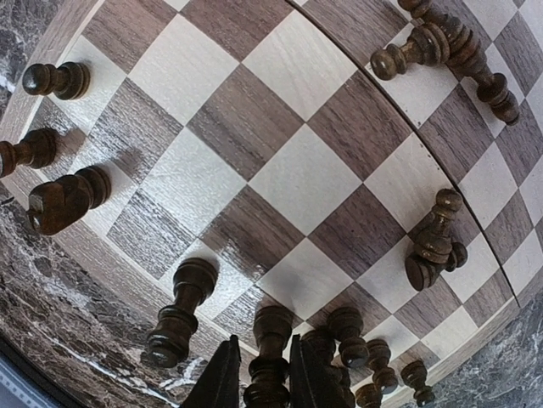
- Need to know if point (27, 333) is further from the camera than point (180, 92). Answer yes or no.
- yes
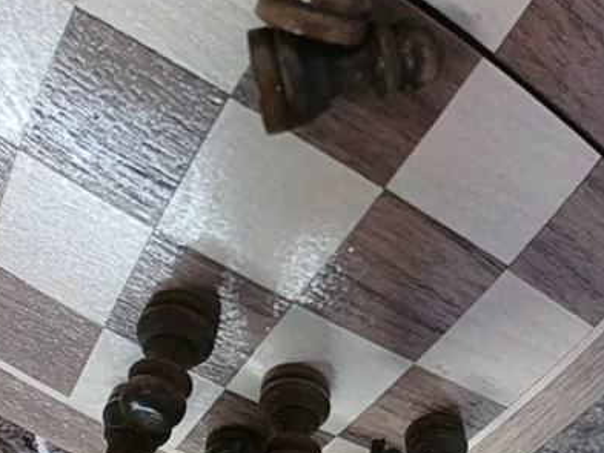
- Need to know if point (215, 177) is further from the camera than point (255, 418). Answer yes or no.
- no
